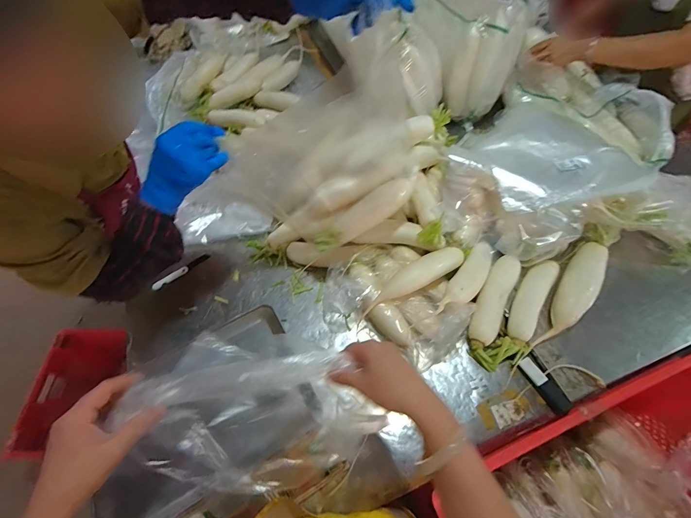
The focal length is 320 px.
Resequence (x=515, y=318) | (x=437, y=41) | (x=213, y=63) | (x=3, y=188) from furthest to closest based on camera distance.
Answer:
(x=213, y=63), (x=437, y=41), (x=515, y=318), (x=3, y=188)

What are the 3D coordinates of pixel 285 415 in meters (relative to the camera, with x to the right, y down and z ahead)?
(-0.090, 0.234, 0.474)

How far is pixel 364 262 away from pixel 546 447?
0.594 metres

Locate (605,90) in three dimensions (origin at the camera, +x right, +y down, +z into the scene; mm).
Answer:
(719, -465, 872)

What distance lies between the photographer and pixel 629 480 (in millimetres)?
674

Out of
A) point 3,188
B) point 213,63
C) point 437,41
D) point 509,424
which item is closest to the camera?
point 3,188

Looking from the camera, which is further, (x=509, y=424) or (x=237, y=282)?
(x=237, y=282)

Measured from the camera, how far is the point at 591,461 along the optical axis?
2.324ft

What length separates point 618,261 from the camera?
758 mm

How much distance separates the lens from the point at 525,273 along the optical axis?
2.319 ft

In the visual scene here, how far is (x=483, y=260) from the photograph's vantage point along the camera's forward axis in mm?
692

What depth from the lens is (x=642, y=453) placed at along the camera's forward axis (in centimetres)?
69.3

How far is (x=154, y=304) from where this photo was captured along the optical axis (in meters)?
0.771

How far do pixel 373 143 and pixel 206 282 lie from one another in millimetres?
551

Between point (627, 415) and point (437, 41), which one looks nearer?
point (627, 415)

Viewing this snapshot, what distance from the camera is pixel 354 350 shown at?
405mm

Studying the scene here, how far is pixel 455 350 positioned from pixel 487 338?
0.230 feet

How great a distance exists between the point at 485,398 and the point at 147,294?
79.9 centimetres

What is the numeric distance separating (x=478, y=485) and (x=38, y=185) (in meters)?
0.686

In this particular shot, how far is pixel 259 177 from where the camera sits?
88.8 centimetres

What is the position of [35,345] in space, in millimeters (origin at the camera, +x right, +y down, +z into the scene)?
(-1735, 485, 1767)

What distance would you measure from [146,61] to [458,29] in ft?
4.341

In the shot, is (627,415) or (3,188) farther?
(627,415)
